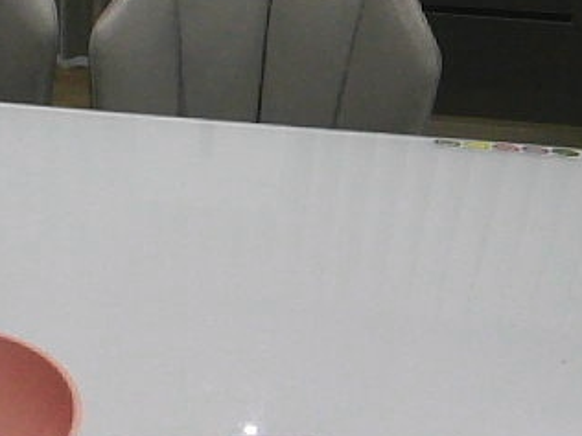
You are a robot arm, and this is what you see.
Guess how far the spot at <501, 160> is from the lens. about 36.1 inches
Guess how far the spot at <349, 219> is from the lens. about 28.7 inches
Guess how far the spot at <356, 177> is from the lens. about 32.5 inches
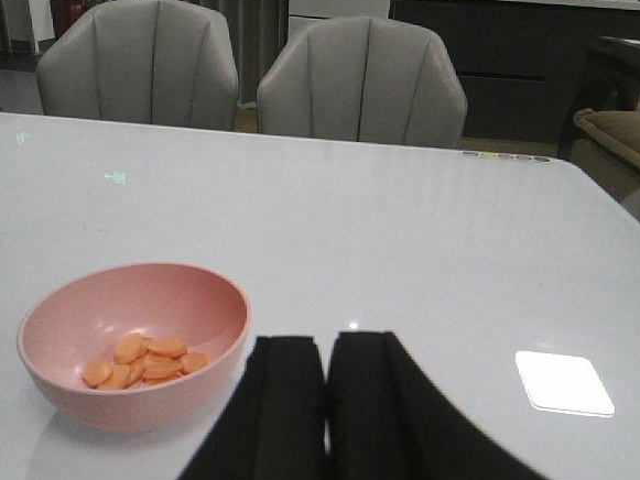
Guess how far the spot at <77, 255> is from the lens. about 20.2 inches
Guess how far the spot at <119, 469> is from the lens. about 12.2 inches
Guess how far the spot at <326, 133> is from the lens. about 52.8 inches
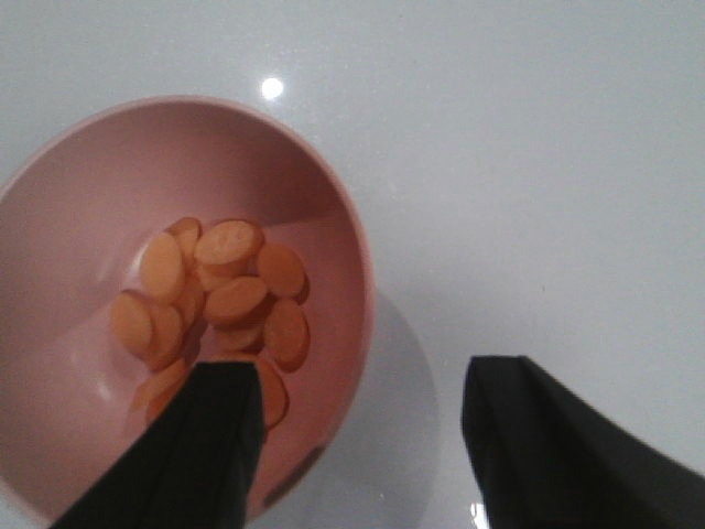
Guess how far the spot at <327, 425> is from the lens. about 6.4 inches
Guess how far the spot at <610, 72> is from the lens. about 9.2 inches
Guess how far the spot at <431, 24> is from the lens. about 9.8 inches
